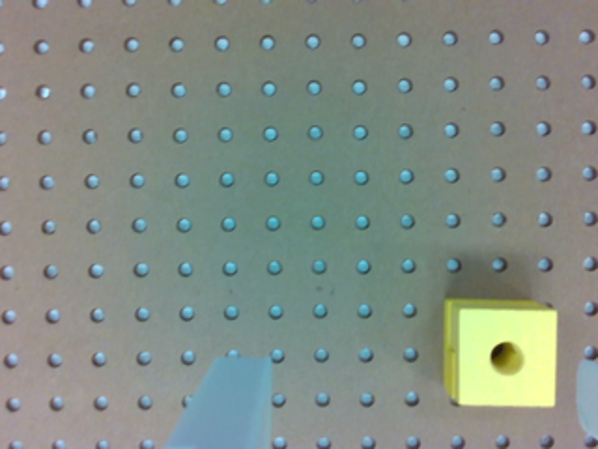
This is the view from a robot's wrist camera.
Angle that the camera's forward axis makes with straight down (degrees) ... 2
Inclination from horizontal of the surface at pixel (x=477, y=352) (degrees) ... 0
